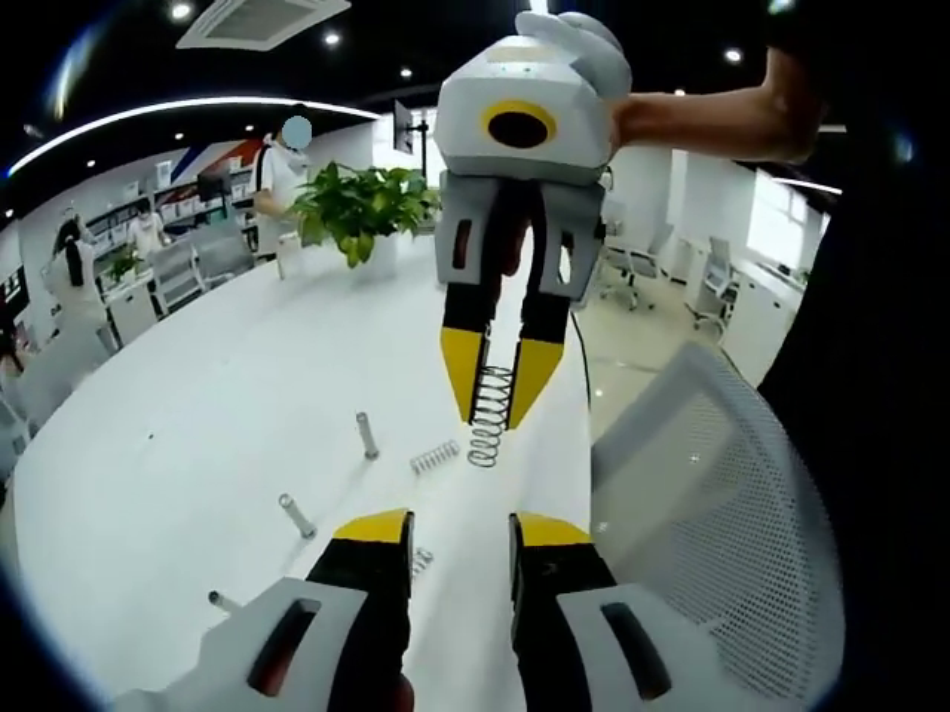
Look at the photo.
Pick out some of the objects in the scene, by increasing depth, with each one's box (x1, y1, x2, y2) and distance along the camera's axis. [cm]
1. metal cylinder: [279, 494, 316, 538], 21.9 cm
2. metal cylinder: [356, 412, 380, 460], 30.4 cm
3. green potted plant: [291, 162, 438, 271], 62.8 cm
4. gray mesh chair: [189, 221, 254, 288], 153.9 cm
5. gray mesh chair: [693, 236, 738, 332], 219.1 cm
6. white cabinet: [684, 246, 721, 314], 255.5 cm
7. white cabinet: [658, 233, 695, 282], 359.4 cm

